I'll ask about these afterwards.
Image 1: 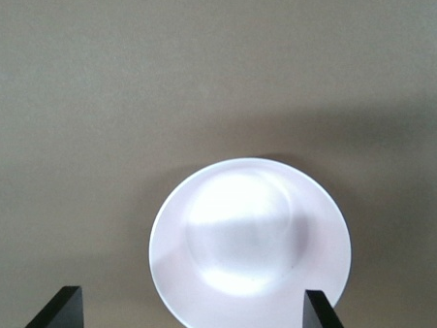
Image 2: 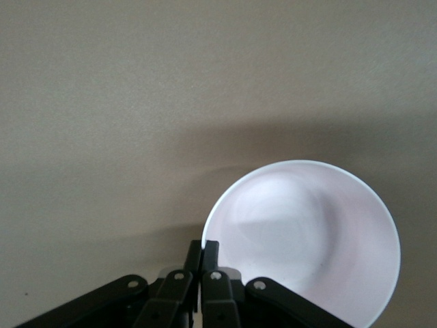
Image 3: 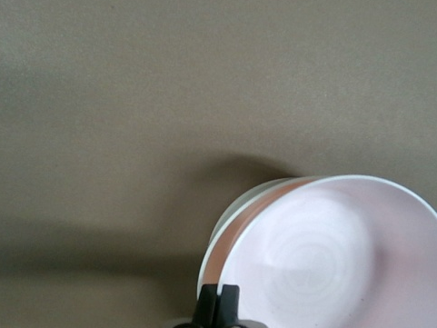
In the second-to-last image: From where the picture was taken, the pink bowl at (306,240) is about 19.4 cm away.
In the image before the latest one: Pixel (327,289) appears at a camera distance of 17.9 cm.
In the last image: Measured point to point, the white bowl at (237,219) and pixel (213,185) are 3.7 cm apart.
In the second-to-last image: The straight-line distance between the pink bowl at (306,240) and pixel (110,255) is 14.9 cm.
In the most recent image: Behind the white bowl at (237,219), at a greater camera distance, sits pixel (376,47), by 3.3 cm.
